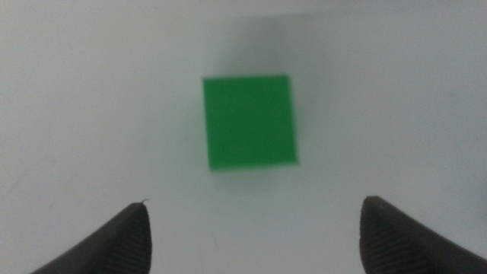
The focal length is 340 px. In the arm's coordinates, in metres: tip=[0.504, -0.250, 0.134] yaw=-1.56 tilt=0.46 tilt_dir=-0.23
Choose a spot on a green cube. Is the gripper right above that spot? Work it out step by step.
Green cube: at (247, 101)
Where the gripper would land: (232, 190)
Offset right in the picture ≈ 0.007 m
Offset up in the picture ≈ 0.054 m
Picture right, in the arm's axes = (cos(yaw), sin(yaw)) = (cos(-1.56), sin(-1.56)) = (0.011, -1.000)
Picture up, in the arm's axes = (-sin(yaw), cos(yaw)) = (1.000, 0.011)
Move = offset right × picture right + offset up × picture up = 0.007 × (0.011, -1.000) + 0.054 × (1.000, 0.011) = (0.054, -0.006) m
New position = tip + move = (0.504, -0.250) + (0.054, -0.006) = (0.558, -0.256) m
Length of the move = √(0.054² + (-0.006)²) = 0.054 m
Lined up (within 0.02 m)? 0.054 ≥ 0.02, so no
